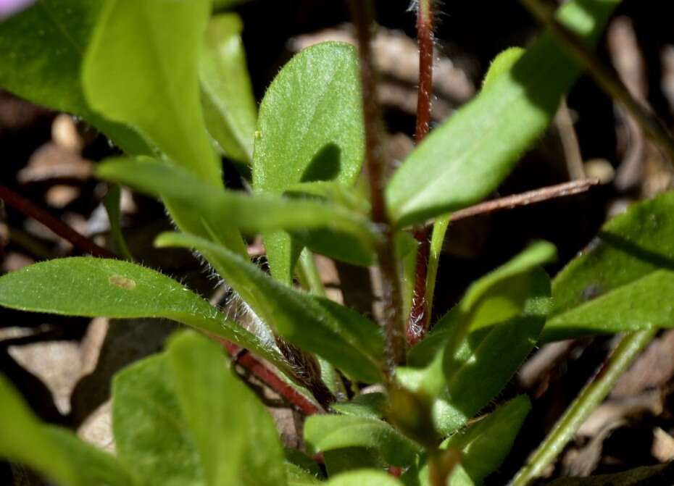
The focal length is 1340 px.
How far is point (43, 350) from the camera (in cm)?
21.6
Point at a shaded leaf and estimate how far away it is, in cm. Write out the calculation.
Position in the image: (307, 133)
Endpoints: (272, 274), (333, 42)
Size in the image = √((333 − 272)² + (274 − 42)²) = 240 px
Actual size ≈ 3.2 cm
Distance from the camera = focal length × actual size / size in the image = 1340 × 3.2 / 240 = 17.9 cm
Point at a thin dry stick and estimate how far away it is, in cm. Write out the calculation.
Position in the image: (527, 198)
Endpoints: (451, 216), (598, 182)
Size in the image = √((598 − 451)² + (216 − 182)²) = 151 px
Actual size ≈ 2.2 cm
Distance from the camera = focal length × actual size / size in the image = 1340 × 2.2 / 151 = 19.5 cm
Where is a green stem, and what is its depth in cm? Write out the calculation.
Position in the image: (435, 257)
Endpoints: (428, 316), (443, 216)
Size in the image = √((443 − 428)² + (316 − 216)²) = 101 px
Actual size ≈ 1.4 cm
Distance from the camera = focal length × actual size / size in the image = 1340 × 1.4 / 101 = 18.6 cm
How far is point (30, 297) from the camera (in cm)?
16.5
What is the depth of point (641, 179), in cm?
23.4
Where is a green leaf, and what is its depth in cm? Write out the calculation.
Position in the image: (238, 203)
Endpoints: (98, 169), (377, 236)
Size in the image = √((377 − 98)² + (236 − 169)²) = 287 px
Actual size ≈ 2.8 cm
Distance from the camera = focal length × actual size / size in the image = 1340 × 2.8 / 287 = 13.1 cm
